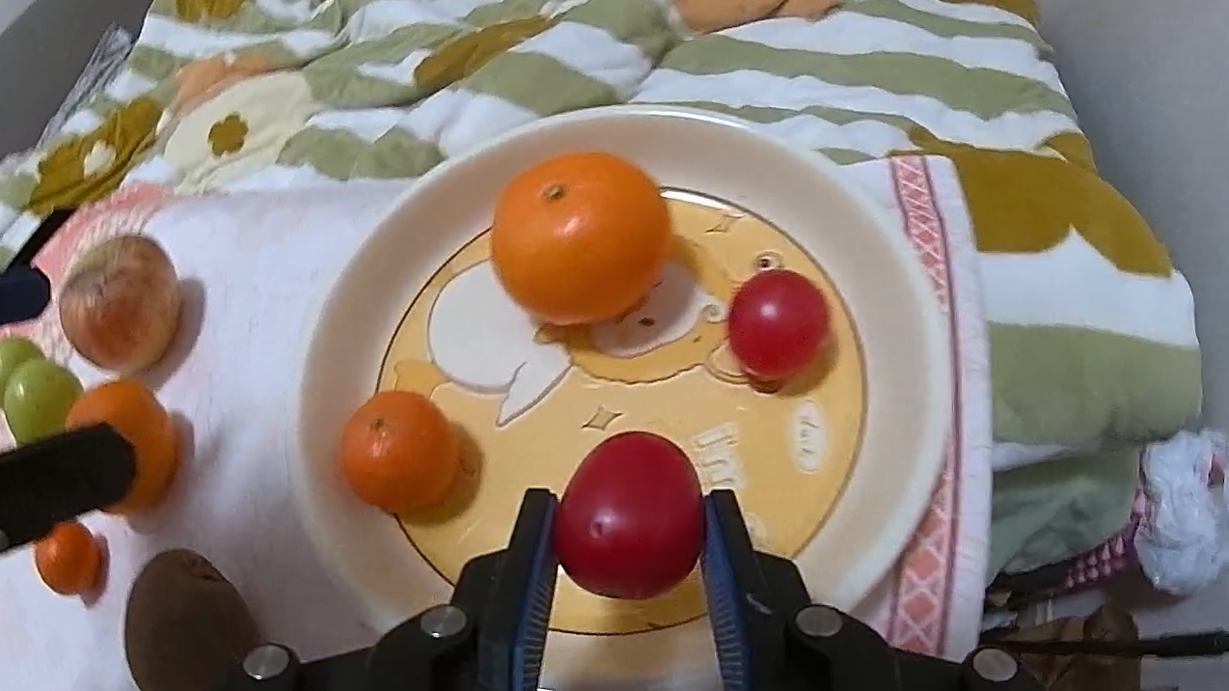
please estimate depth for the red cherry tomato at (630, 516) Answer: The depth is 10.7 cm.
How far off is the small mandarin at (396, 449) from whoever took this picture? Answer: About 15.4 cm.
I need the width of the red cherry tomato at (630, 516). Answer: Somewhere near 2.9 cm.
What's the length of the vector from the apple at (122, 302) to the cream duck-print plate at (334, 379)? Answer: Best guess: 13.7 cm.
